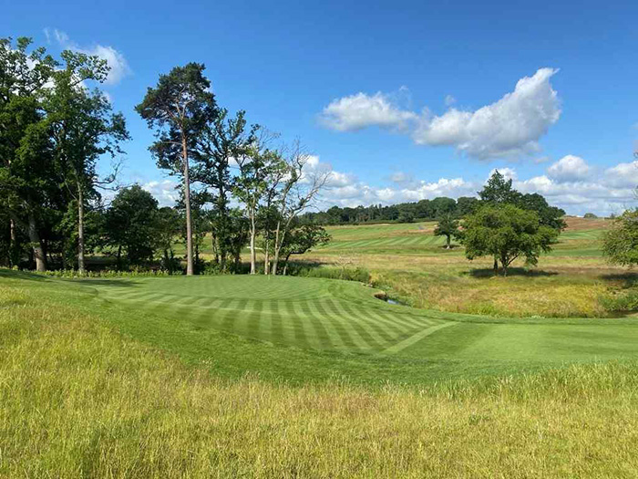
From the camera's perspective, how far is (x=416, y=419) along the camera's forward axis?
507 centimetres

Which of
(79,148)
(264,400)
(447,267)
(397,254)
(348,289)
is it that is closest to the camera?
(264,400)

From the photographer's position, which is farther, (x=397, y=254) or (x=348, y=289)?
(x=397, y=254)

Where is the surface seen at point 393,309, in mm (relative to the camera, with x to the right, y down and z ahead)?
(4244, 4010, 21750)

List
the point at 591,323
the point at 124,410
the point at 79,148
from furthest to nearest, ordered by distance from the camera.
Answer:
the point at 79,148
the point at 591,323
the point at 124,410

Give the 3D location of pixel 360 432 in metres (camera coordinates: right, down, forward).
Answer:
(0.49, 2.30, 4.53)

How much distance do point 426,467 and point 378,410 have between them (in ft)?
6.34

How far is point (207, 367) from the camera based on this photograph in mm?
8055

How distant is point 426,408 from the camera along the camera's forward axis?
5668 mm

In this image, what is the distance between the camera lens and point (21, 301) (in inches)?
410

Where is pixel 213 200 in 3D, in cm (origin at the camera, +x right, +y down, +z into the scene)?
(-1200, -447, 4341)

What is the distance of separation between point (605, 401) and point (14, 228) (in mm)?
46100

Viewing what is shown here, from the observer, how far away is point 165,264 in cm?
4234

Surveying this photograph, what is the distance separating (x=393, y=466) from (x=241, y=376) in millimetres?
5014

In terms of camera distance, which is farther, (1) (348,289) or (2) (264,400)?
(1) (348,289)

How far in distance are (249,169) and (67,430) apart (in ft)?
132

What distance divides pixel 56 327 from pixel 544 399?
979 centimetres

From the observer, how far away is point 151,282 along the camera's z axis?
91.9 feet

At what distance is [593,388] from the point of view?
7051mm

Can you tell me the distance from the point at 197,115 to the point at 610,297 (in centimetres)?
4200

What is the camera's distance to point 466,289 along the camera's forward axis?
38.4 m

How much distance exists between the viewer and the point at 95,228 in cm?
3725

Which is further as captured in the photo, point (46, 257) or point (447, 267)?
point (447, 267)
